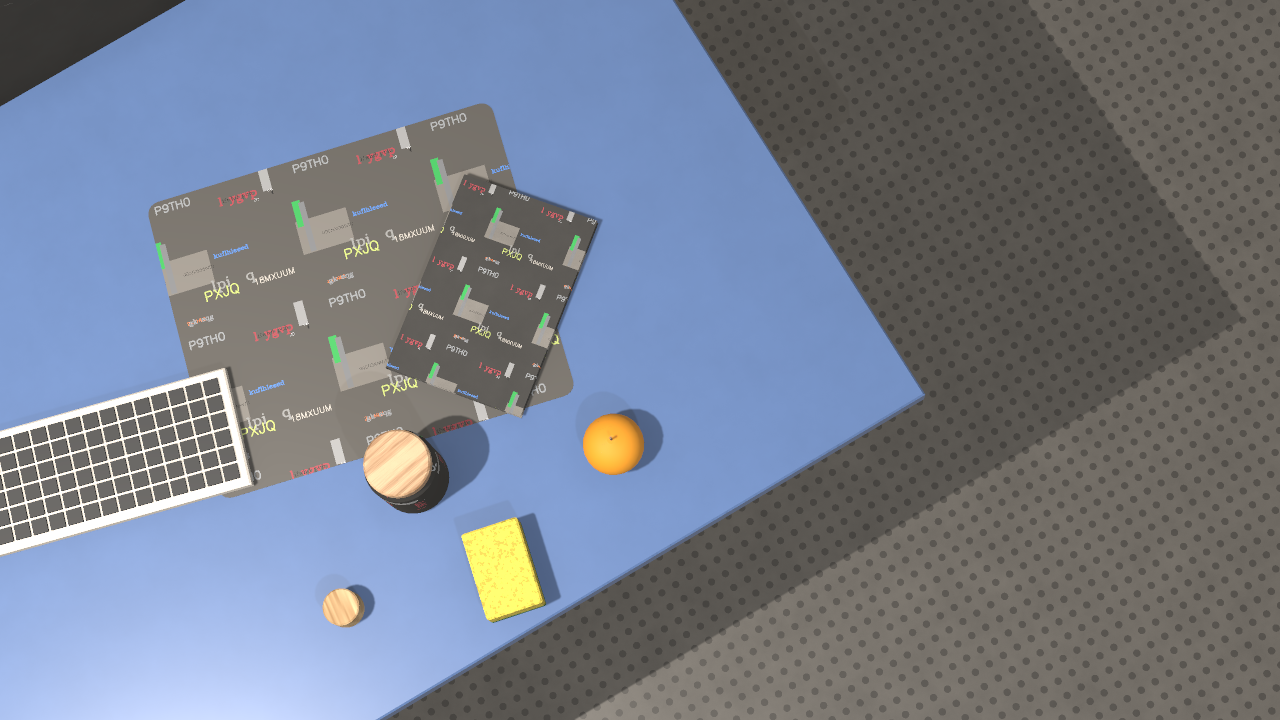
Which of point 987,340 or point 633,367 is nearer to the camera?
point 633,367

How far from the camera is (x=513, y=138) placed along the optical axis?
228.1 centimetres

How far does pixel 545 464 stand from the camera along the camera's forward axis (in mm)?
2205

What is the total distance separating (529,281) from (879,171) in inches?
38.90

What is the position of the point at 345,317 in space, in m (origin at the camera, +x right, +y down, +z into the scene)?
(-0.315, -0.045, 2.252)

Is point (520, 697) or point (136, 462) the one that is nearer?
point (136, 462)

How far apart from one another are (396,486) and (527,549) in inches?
6.21

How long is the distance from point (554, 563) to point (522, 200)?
391 mm

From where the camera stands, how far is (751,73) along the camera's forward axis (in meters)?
3.129

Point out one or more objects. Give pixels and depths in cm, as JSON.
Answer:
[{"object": "book", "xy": [492, 295], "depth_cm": 223.6}, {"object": "cylinder", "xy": [343, 608], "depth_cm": 215.6}]

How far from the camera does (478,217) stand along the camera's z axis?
2255 millimetres

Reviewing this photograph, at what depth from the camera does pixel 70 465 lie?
2.220 meters

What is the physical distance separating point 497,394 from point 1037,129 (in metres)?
1.196

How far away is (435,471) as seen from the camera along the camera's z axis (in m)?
2.119

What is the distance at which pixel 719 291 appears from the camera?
2231 millimetres

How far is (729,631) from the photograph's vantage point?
9.711ft

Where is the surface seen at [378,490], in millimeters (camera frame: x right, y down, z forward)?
(-261, 130, 2099)
